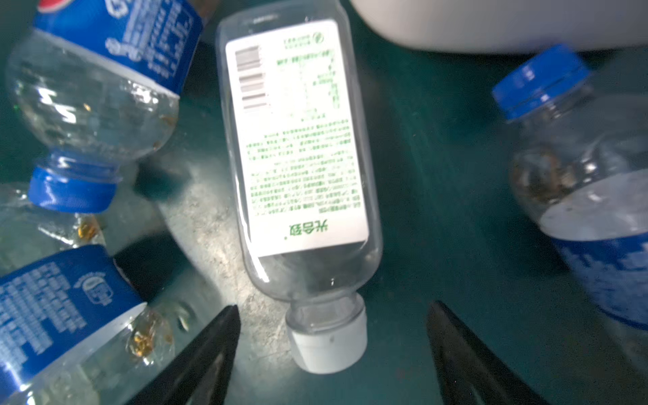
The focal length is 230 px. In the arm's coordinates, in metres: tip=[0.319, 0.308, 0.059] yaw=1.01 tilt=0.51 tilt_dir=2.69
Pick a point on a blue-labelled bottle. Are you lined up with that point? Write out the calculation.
Blue-labelled bottle: pixel (579, 169)
Going straight down, the gripper lands at: (328, 276)
Error right in the image ≈ 0.101 m
Error up in the image ≈ 0.055 m
Image right, in the arm's axes = (cos(yaw), sin(yaw)) = (cos(1.01), sin(1.01)) = (0.532, 0.847)
Image up, in the arm's axes = (-sin(yaw), cos(yaw)) = (-0.847, 0.532)
Move = error right × image right + error up × image up = 0.101 × (0.532, 0.847) + 0.055 × (-0.847, 0.532) = (0.007, 0.115) m
New position = tip + move = (0.319, 0.308) + (0.007, 0.115) = (0.326, 0.423) m
Length of the move = √(0.007² + 0.115²) = 0.115 m
Lined up (within 0.02 m)? 0.115 ≥ 0.02, so no
